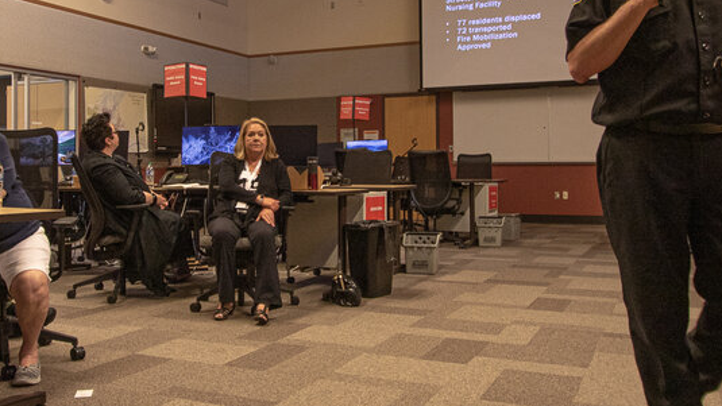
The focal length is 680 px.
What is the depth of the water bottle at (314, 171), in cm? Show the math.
Opposite edges: (312, 156), (314, 190)
True size ≈ 22.5 cm
Apparent size = √((314 - 312)² + (190 - 156)²) = 34 px
Distance = focal length · true size / apparent size = 680 · 22.5 / 34 = 450.0 cm
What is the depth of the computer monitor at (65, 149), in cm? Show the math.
Opposite edges: (65, 129), (67, 164)
True size ≈ 31.7 cm
Apparent size = √((67 - 65)² + (164 - 129)²) = 35 px
Distance = focal length · true size / apparent size = 680 · 31.7 / 35 = 615.9 cm
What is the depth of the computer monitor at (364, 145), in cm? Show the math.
Opposite edges: (345, 144), (388, 144)
True size ≈ 39.1 cm
Apparent size = 388 - 345 = 43 px
Distance = focal length · true size / apparent size = 680 · 39.1 / 43 = 618.3 cm
